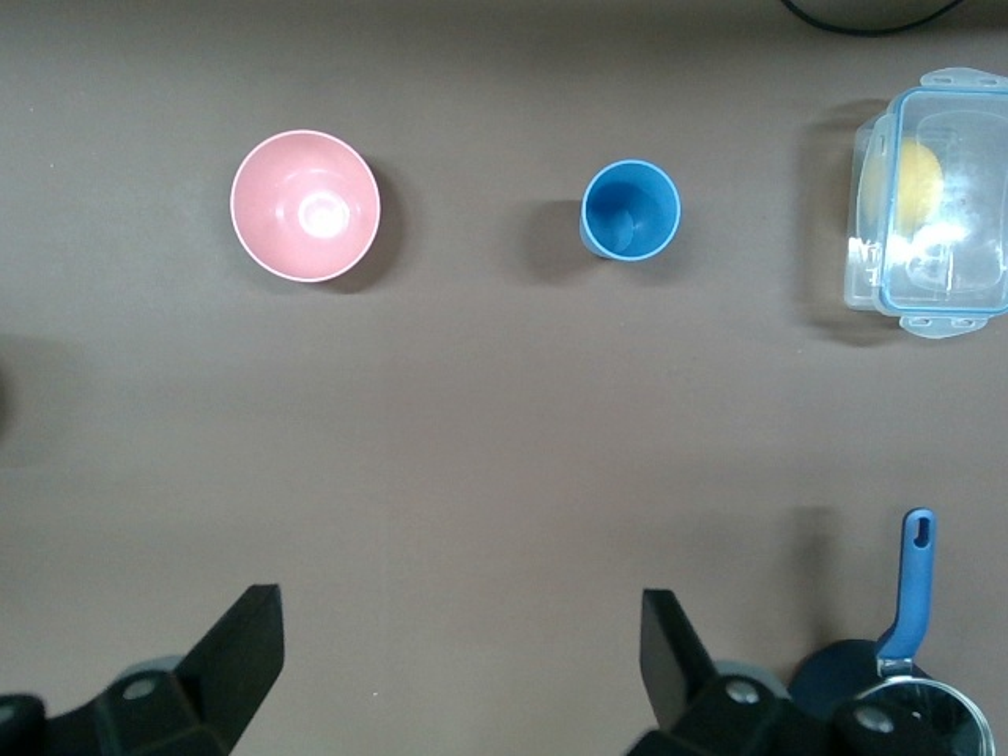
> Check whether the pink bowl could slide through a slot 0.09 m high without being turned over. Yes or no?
yes
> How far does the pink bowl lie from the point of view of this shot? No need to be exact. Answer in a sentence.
From where the picture was taken, the pink bowl is about 0.59 m away.
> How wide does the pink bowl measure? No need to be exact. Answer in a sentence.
The breadth of the pink bowl is about 0.13 m.
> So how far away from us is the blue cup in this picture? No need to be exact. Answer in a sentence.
The image puts the blue cup at a depth of 0.60 m.
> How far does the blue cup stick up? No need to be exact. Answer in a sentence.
The blue cup stands 0.09 m high.
